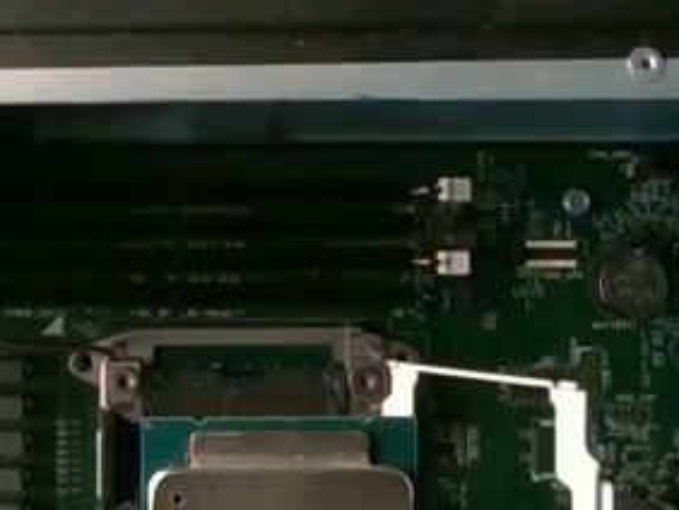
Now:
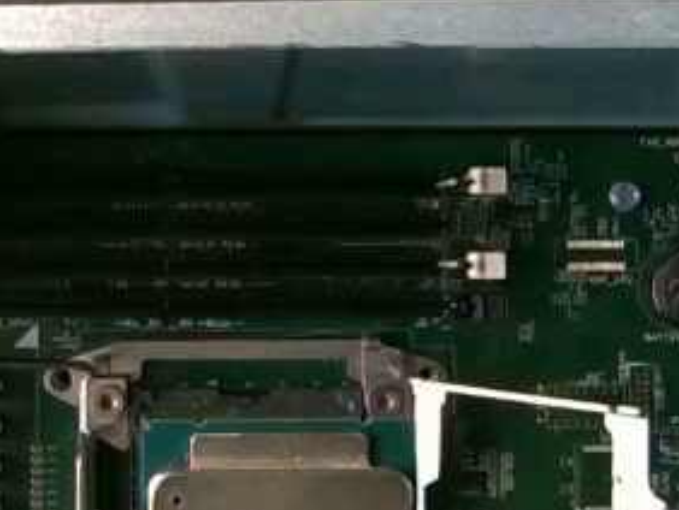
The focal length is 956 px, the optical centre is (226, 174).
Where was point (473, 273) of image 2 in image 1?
[441, 269]
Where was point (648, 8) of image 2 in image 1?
[542, 70]
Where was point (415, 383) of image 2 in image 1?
[392, 365]
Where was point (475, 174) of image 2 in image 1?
[443, 183]
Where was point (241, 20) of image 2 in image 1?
[241, 79]
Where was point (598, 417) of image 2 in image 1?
[546, 392]
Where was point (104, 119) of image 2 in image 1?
[121, 134]
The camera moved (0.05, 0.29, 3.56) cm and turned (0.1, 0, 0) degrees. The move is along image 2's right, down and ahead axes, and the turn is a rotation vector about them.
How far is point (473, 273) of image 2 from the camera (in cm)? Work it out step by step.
Match in image 1: (441, 269)
Lens distortion: small
Without the rotation = (441, 269) rotated by (-0.1, 0, 0) degrees = (441, 271)
Parallax in x = 441 - 473 = -32 px
Pixels from centre = 441 - 226 = 215 px
Depth = (focal length * move right - pixels from centre * move ahead) / parallax = (956 * 0.05 - 215 * 3.56) / (-32) = (47.8 - 765.4) / (-32) = -717.6 / (-32) = 22.4 cm
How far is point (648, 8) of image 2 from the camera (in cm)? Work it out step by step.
Match in image 1: (542, 70)
Lens distortion: small
Without the rotation = (542, 70) rotated by (-0.1, 0, 0) degrees = (542, 72)
Parallax in x = 542 - 648 = -106 px
Pixels from centre = 542 - 226 = 316 px
Depth = (focal length * move right - pixels from centre * move ahead) / parallax = (956 * 0.05 - 316 * 3.56) / (-106) = (47.8 - 1124.96) / (-106) = -1077.16 / (-106) = 10.2 cm
